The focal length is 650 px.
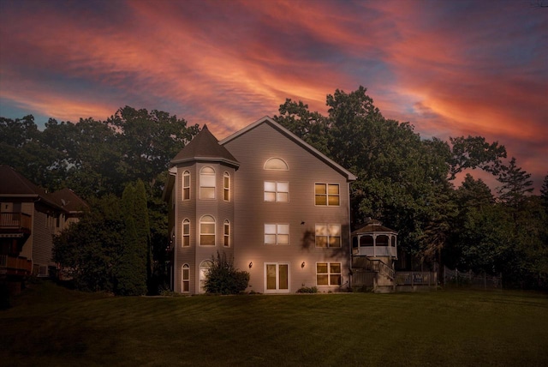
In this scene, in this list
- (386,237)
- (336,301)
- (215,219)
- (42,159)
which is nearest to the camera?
(336,301)

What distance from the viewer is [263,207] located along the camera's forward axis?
4266 cm

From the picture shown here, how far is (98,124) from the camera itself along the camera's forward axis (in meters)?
79.8

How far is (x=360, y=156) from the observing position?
5838cm

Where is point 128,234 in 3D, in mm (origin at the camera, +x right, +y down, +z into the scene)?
(-8965, 3147, 40312)

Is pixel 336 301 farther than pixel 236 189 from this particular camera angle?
No

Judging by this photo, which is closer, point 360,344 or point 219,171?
point 360,344

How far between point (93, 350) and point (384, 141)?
135 ft

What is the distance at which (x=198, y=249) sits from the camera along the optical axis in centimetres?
3916

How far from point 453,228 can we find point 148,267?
26.6m

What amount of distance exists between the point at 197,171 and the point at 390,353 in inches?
887

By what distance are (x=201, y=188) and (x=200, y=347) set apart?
1980 centimetres

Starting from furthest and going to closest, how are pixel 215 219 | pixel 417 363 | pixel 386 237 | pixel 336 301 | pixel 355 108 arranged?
1. pixel 355 108
2. pixel 386 237
3. pixel 215 219
4. pixel 336 301
5. pixel 417 363

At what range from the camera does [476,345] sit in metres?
21.5

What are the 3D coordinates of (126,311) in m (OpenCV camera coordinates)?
(-6.96, 6.03, 30.77)

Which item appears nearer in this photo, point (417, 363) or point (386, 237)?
point (417, 363)

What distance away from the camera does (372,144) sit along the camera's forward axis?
191 feet

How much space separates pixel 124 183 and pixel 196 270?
28.9 meters

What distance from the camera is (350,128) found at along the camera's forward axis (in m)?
58.9

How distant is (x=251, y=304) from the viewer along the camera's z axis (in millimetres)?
32156

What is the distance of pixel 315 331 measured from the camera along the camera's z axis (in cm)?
2409

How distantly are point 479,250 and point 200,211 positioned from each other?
23344 mm

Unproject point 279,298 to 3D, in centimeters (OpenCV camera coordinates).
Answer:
(30, 615, 3488)
